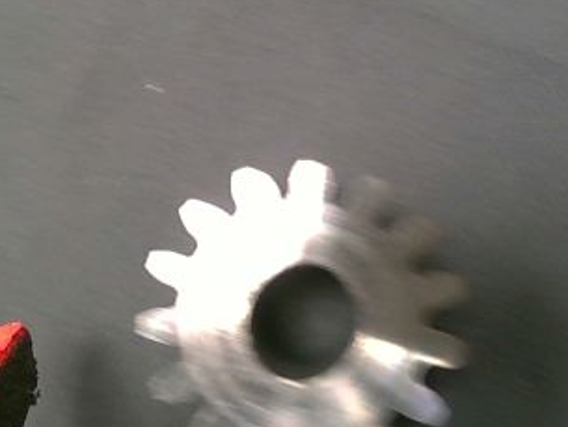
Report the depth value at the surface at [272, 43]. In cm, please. 12.3
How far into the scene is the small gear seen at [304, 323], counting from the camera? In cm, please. 11.5
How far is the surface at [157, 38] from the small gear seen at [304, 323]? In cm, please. 5.5
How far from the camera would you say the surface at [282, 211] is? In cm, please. 10.8
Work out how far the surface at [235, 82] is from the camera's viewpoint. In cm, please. 12.3
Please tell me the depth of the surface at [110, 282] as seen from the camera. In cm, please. 12.4
